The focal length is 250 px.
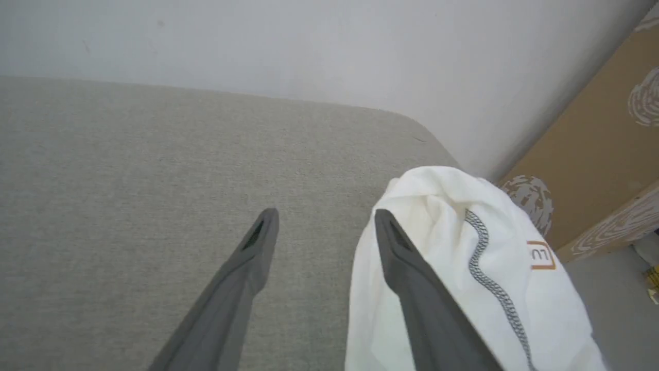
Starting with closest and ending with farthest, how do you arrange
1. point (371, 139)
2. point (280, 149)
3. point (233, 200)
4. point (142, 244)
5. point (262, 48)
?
point (142, 244), point (233, 200), point (280, 149), point (371, 139), point (262, 48)

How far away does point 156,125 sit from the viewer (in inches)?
10.44

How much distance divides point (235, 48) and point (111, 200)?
36.6 centimetres

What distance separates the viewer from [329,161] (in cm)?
27.9

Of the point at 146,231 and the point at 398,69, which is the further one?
the point at 398,69

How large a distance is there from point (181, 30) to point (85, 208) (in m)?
0.373

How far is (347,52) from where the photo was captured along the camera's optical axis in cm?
48.5

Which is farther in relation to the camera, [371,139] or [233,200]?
[371,139]

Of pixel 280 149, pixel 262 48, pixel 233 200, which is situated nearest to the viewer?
pixel 233 200

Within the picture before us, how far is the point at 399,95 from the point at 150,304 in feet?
1.855

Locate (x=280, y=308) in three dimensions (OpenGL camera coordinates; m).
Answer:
(-0.030, -0.076, -0.156)

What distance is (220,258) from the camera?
170mm

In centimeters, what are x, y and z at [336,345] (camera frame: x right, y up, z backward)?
(0.5, -9.5, -14.8)

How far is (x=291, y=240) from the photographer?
192 millimetres

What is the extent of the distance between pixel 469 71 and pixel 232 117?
1.710 feet

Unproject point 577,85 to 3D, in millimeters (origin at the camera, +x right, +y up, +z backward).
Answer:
(646, 258, -629)

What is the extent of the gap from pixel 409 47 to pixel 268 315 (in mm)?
529

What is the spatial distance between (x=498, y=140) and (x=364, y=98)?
0.447 metres

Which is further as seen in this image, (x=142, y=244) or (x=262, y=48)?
(x=262, y=48)

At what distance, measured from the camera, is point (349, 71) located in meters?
0.512

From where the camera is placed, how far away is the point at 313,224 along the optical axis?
0.206m

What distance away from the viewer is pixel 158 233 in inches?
6.86

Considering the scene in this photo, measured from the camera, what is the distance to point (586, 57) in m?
0.576
